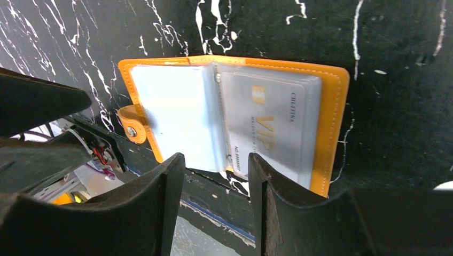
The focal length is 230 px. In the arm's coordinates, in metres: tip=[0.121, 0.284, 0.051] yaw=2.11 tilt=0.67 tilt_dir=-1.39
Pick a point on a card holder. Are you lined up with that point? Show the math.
Card holder: at (224, 106)
Where the gripper would land, going straight down: (236, 137)
Offset right in the image ≈ -0.012 m
Offset up in the image ≈ 0.021 m
Image right, in the arm's axes = (cos(yaw), sin(yaw)) = (cos(2.11), sin(2.11)) = (-0.513, 0.858)
Image up, in the arm's axes = (-sin(yaw), cos(yaw)) = (-0.858, -0.513)
Move = offset right × image right + offset up × image up = -0.012 × (-0.513, 0.858) + 0.021 × (-0.858, -0.513) = (-0.012, -0.021) m
Goal = tip + move = (0.121, 0.284) + (-0.012, -0.021) = (0.109, 0.263) m
Length of the move = √((-0.012)² + (-0.021)²) = 0.024 m
Lined up (within 0.02 m)? 0.024 ≥ 0.02, so no
